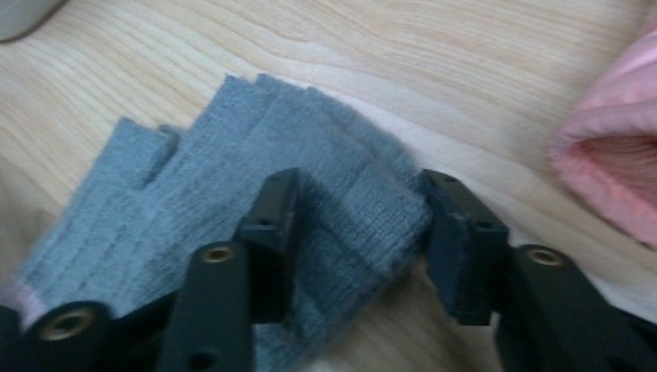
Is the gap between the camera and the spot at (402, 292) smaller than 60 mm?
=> Nope
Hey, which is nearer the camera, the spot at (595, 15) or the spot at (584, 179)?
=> spot at (584, 179)
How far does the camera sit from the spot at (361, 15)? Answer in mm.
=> 150
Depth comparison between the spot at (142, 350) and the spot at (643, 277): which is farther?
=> spot at (643, 277)
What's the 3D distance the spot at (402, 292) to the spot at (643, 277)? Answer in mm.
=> 64
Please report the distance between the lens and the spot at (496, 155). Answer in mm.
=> 115
